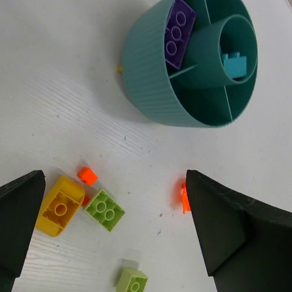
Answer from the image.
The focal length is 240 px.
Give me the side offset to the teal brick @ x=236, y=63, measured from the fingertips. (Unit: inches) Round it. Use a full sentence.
Measured left/right from the fingertips, the teal brick @ x=236, y=63 sits 5 inches to the right.
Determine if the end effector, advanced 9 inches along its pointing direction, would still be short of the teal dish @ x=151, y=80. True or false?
False
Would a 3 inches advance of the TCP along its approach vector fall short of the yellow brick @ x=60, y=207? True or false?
False
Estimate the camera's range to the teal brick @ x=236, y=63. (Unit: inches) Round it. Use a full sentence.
The teal brick @ x=236, y=63 is at a depth of 9 inches.
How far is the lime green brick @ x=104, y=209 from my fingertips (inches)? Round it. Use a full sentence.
The distance from the fingertips to the lime green brick @ x=104, y=209 is 5 inches.
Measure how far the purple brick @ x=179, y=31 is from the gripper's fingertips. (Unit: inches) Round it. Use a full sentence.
The distance separating the purple brick @ x=179, y=31 from the fingertips is 7 inches.
